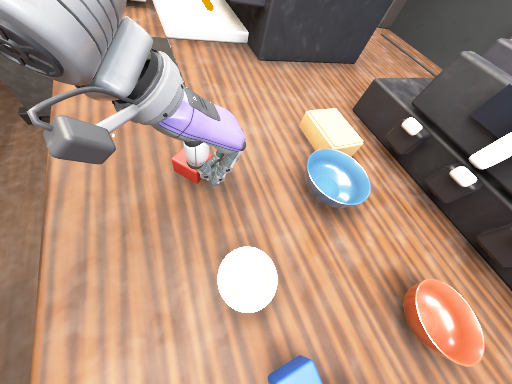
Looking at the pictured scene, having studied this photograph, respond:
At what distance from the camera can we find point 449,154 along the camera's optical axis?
1.324 ft

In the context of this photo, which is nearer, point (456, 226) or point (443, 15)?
point (456, 226)

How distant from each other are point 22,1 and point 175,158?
22.9cm

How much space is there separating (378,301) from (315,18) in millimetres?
725

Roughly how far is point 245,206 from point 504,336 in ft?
1.564

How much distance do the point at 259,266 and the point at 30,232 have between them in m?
1.171

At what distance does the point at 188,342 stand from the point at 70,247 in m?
0.191

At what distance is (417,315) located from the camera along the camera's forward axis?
0.261 meters

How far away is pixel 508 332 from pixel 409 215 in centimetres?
22.6

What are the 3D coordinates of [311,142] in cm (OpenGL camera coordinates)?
(13.0, 11.6, -45.5)

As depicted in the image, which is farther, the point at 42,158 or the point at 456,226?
the point at 42,158

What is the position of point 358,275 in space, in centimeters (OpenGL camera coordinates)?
(16.7, -13.6, -31.8)

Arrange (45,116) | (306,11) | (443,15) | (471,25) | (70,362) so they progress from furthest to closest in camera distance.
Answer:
(443,15)
(471,25)
(45,116)
(306,11)
(70,362)

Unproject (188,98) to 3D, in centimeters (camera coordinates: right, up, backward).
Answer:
(-6.5, 9.0, -18.8)

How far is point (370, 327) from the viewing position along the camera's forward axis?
0.921ft

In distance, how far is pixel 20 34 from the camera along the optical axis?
0.095 meters

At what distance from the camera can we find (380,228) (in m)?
0.378

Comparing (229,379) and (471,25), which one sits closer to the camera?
(229,379)

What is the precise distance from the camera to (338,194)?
390 mm

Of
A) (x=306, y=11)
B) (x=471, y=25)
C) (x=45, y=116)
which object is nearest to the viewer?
(x=306, y=11)

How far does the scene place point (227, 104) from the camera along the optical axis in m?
0.468

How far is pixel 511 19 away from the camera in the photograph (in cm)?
158.4

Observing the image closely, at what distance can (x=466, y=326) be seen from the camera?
0.281 m
